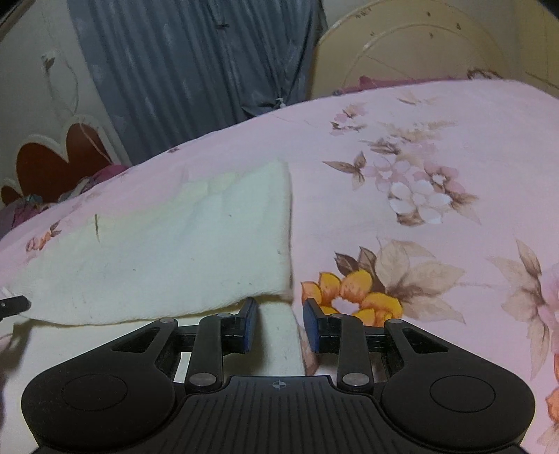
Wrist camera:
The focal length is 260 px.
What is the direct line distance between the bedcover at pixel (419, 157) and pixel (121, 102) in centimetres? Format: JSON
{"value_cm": 151.8}
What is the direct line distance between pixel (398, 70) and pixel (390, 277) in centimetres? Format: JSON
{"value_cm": 159.9}
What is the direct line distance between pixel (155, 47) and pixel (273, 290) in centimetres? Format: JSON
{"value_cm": 147.9}
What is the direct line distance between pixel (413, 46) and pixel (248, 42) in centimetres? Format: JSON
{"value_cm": 97.4}
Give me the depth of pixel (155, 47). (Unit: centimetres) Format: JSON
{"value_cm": 96.1}
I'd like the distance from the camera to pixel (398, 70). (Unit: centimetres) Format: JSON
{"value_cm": 118.9}
